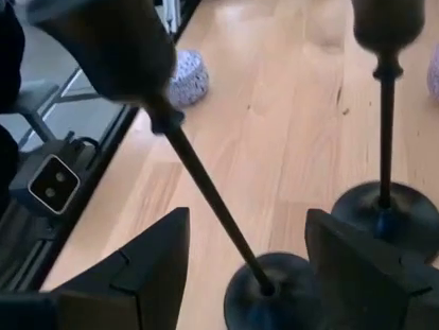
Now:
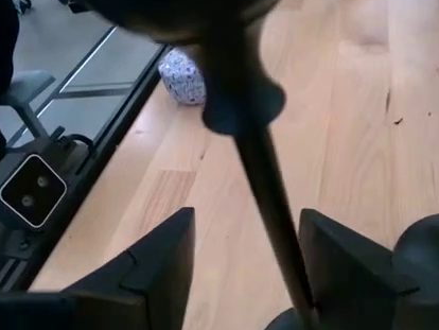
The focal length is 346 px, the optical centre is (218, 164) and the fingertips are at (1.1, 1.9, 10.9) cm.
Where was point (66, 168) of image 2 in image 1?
[78, 165]
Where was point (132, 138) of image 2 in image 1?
[131, 137]
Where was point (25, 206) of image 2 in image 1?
[49, 197]
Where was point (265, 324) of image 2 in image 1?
[233, 272]
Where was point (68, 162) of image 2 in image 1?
[79, 160]
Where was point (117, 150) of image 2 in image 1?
[119, 147]
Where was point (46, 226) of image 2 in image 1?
[66, 212]
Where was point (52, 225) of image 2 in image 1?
[70, 211]
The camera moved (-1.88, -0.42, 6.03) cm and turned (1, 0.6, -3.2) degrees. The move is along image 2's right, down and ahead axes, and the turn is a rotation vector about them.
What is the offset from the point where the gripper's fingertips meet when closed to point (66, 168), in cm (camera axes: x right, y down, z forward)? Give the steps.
Match in image 1: (78, 165)
Lens distortion: small
With the camera's turn undone = (78, 165) rotated by (-1, -0.6, 3.2) degrees = (74, 163)
Parallax in x = 74 - 66 = 8 px, too small to triangulate
Estimated depth: about 28.9 cm
Right of the camera = (x - centre x) * depth / focal length = (66 - 218) * 28.9 / 346 = -12.7 cm
Down from the camera = (y - centre y) * depth / focal length = (168 - 164) * 28.9 / 346 = 0.3 cm
From the fingertips = (right, down, depth) - fingertips = (-12.7, 0.3, 28.9) - (1.1, 1.9, 10.9) = (-13.8, -1.6, 18.0) cm
Between the fingers? no
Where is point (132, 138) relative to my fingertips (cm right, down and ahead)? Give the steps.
Match in image 1: (131, 137)
Lens distortion: small
With the camera's turn undone = (131, 137) rotated by (-1, -0.6, 3.2) degrees = (129, 138)
Parallax in x = 129 - 132 = -3 px, too small to triangulate
Estimated depth: about 32.5 cm
Right of the camera = (x - centre x) * depth / focal length = (132 - 218) * 32.5 / 346 = -8.1 cm
Down from the camera = (y - centre y) * depth / focal length = (138 - 164) * 32.5 / 346 = -2.4 cm
From the fingertips = (right, down, depth) - fingertips = (-8.1, -2.4, 32.5) - (1.1, 1.9, 10.9) = (-9.2, -4.3, 21.6) cm
Between the fingers? no
